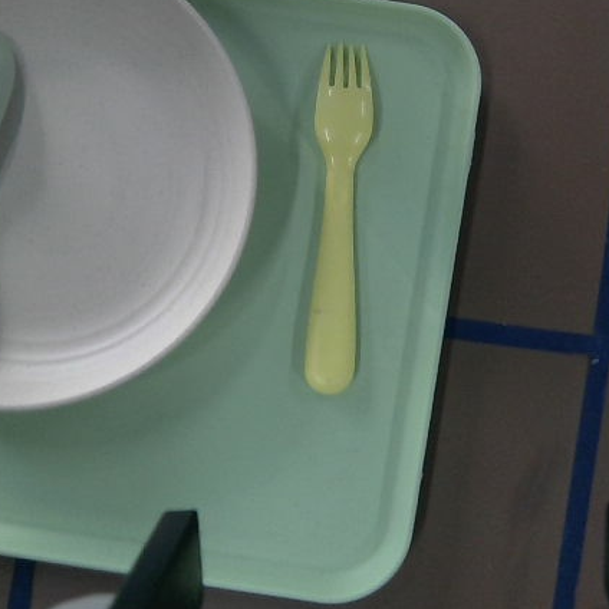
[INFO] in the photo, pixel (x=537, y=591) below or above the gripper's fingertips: Below
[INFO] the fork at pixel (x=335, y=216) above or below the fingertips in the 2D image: Above
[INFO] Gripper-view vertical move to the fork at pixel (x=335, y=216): Up
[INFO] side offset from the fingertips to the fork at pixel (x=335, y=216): Left by 19 millimeters
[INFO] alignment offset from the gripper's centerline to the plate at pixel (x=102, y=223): Left by 121 millimeters, up by 69 millimeters
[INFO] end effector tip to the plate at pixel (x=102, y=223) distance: 196 millimeters
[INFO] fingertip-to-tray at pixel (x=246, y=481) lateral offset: Left by 58 millimeters
